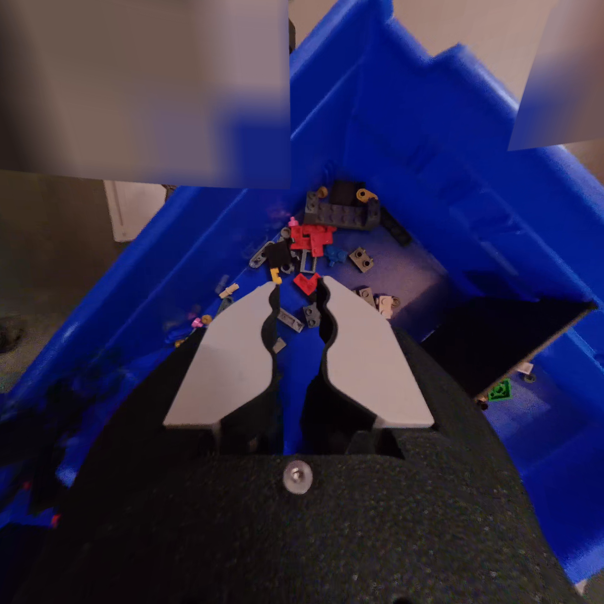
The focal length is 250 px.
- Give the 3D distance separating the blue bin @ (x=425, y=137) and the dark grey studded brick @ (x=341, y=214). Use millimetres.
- 70 mm
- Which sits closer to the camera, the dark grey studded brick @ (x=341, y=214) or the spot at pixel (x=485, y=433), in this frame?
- the spot at pixel (x=485, y=433)
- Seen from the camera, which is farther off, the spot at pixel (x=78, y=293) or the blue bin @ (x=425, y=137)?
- the spot at pixel (x=78, y=293)
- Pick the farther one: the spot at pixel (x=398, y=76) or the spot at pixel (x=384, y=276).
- the spot at pixel (x=384, y=276)
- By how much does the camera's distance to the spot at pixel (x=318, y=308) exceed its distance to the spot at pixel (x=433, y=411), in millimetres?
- 66 mm
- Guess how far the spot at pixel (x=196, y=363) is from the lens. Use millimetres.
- 79 mm
